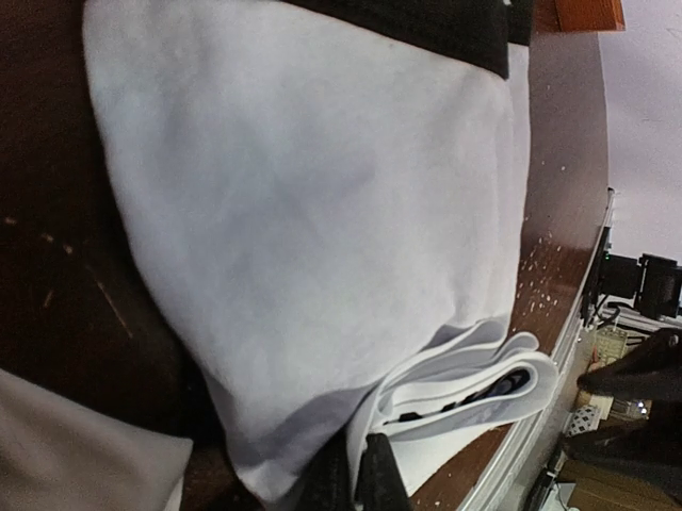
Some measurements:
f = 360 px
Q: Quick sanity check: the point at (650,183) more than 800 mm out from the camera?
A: No
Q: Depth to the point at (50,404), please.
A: 42 mm
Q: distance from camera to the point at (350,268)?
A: 76 mm
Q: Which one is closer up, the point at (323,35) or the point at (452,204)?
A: The point at (323,35)
